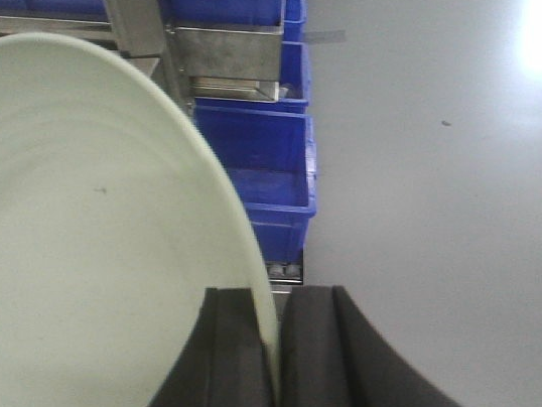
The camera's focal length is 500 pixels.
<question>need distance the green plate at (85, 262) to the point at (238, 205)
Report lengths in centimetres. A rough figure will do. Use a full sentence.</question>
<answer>Between the green plate at (85, 262) and the point at (238, 205), the distance is 8 centimetres.</answer>
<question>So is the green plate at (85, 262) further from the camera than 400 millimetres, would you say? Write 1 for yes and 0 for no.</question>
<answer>0</answer>
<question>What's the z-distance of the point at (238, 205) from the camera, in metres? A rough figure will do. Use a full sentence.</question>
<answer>Measured from the camera, the point at (238, 205) is 0.12 metres away.</answer>
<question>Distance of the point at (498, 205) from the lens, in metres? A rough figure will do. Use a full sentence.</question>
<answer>The distance from the camera to the point at (498, 205) is 1.45 metres.</answer>
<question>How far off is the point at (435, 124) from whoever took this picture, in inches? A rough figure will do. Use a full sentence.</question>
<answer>Along the camera's viewing axis, the point at (435, 124) is 69 inches out.</answer>
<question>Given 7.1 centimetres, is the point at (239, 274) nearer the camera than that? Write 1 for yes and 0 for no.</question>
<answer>0</answer>
